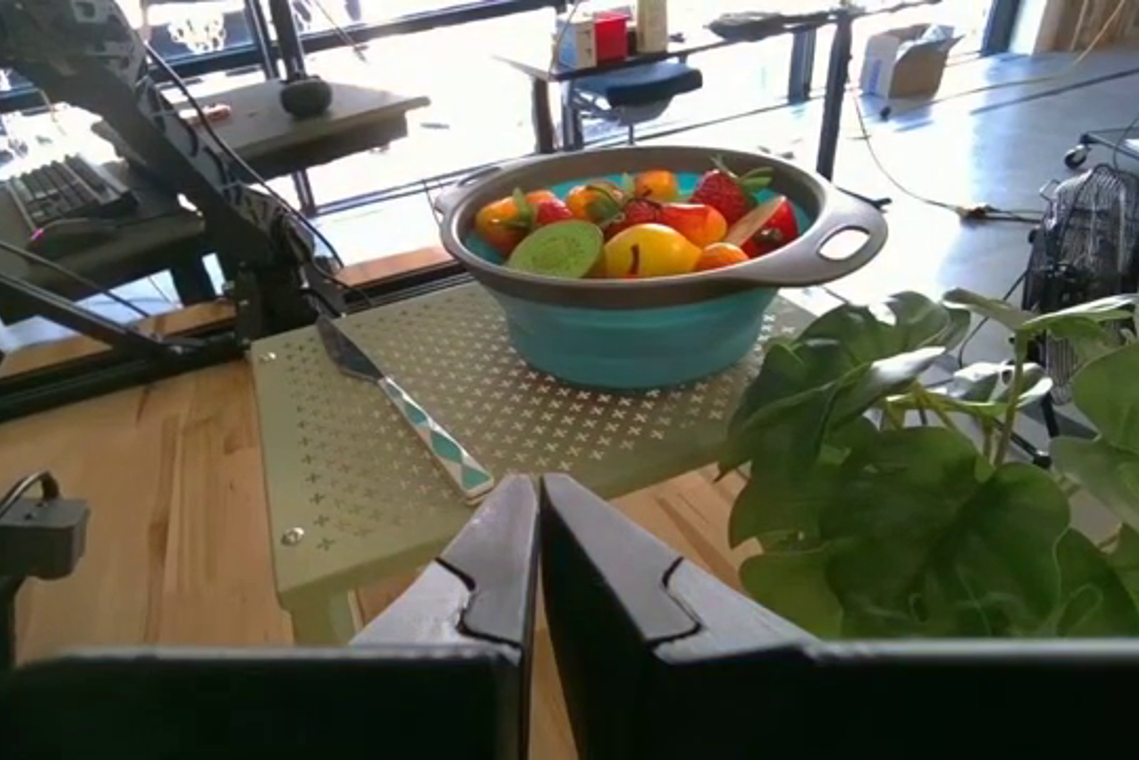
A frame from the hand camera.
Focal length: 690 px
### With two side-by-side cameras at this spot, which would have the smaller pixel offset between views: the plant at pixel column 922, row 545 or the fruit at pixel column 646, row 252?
the fruit

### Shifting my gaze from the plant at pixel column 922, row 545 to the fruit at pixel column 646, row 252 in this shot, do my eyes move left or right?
left

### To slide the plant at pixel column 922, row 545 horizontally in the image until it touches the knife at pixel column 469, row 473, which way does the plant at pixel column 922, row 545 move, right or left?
left

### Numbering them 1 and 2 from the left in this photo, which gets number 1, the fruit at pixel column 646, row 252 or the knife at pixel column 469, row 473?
the knife

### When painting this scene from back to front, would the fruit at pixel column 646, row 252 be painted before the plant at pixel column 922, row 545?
yes

